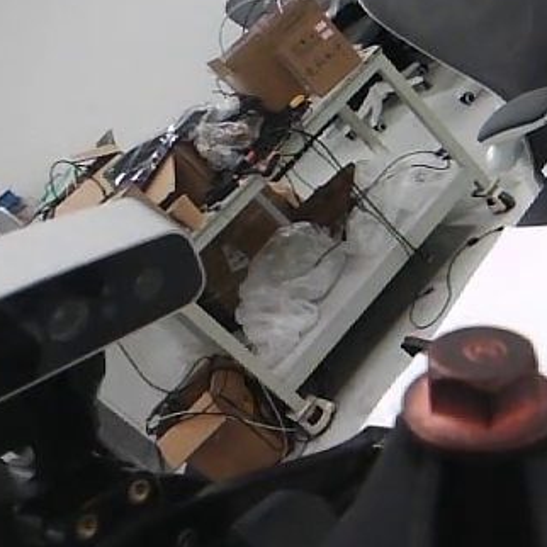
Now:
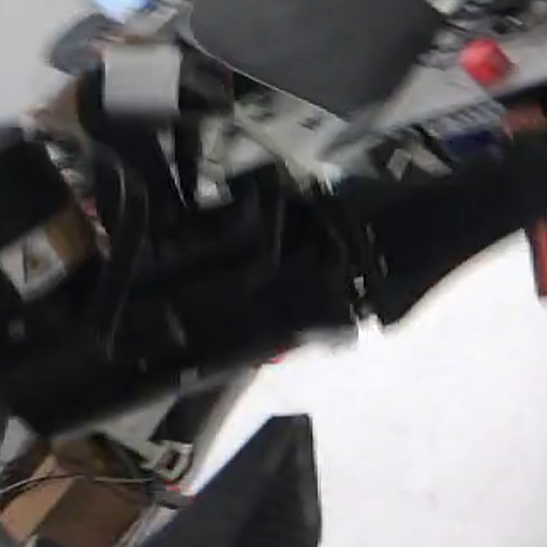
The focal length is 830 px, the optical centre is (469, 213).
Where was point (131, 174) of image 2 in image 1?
moved
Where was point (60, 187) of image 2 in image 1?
moved
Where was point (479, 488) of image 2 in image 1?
hidden
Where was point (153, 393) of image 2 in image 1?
moved
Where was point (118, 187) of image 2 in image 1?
moved
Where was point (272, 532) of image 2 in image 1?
on the gripper
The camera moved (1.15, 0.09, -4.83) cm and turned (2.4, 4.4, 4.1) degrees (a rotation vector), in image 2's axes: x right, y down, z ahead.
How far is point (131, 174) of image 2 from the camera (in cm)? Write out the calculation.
In image 1: it moved, so can't triangulate
Estimated depth ≈ 27.9 cm
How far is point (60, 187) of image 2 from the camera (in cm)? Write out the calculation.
In image 1: it moved, so can't triangulate
Estimated depth ≈ 27.2 cm
